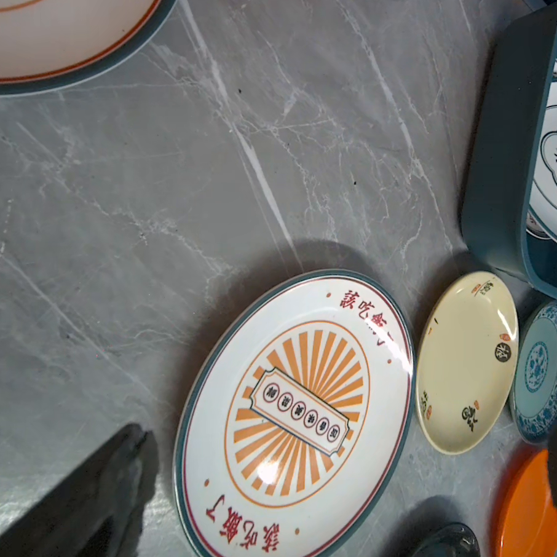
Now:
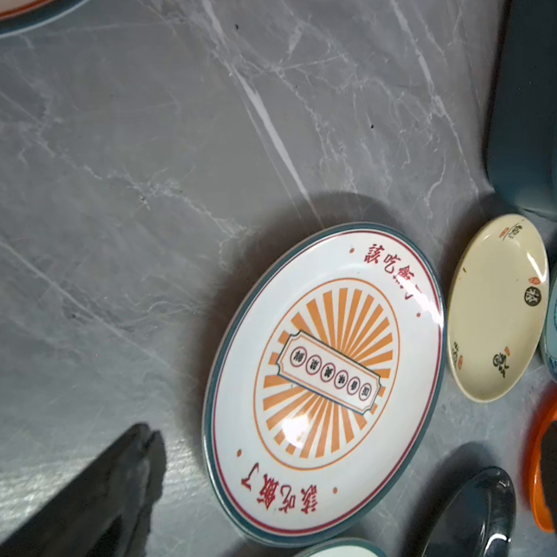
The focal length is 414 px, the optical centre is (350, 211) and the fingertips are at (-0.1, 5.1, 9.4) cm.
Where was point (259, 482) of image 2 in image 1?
[223, 514]
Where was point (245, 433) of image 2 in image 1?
[214, 463]
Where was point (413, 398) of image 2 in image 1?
[380, 443]
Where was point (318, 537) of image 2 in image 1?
out of view
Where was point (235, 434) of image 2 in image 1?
[204, 464]
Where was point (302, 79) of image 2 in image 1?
[294, 138]
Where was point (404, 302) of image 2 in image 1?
[376, 348]
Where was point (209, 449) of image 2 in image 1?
[178, 476]
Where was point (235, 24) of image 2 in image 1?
[238, 89]
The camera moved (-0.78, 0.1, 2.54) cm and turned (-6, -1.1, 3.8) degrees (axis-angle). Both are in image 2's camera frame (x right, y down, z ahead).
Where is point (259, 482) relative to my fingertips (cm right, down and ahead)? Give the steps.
In image 1: (223, 514)
Lens distortion: small
With the camera's turn undone = (223, 514) rotated by (6, 1.1, -3.8) degrees = (257, 457)
Disparity in y = 457 - 482 = -25 px
Pixels from centre = 457 - 211 = 246 px
Depth = (focal length × move down - pixels from centre × move ahead) / disparity = (414 × 0.1 - 246 × 2.54) / (-25) = (41.4 - 624.84) / (-25) = -583.44 / (-25) = 23.3 cm
Right of the camera ≈ -5.2 cm
Down from the camera ≈ 14.2 cm
From the fingertips = (right, down, depth) - fingertips = (-5.2, 14.2, 23.3) - (-0.1, 5.1, 9.4) = (-5.1, 9.1, 13.9) cm
Would the fingertips close on that exact spot? no
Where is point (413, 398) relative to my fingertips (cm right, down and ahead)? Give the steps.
In image 1: (380, 443)
Lens distortion: small, but non-square pixels can throw off triangulation
Estimated depth ≈ 30.4 cm
Right of the camera ≈ 4.6 cm
Down from the camera ≈ 12.9 cm
From the fingertips = (right, down, depth) - fingertips = (4.6, 12.9, 30.4) - (-0.1, 5.1, 9.4) = (4.7, 7.8, 21.0) cm
Would the fingertips close on that exact spot? no
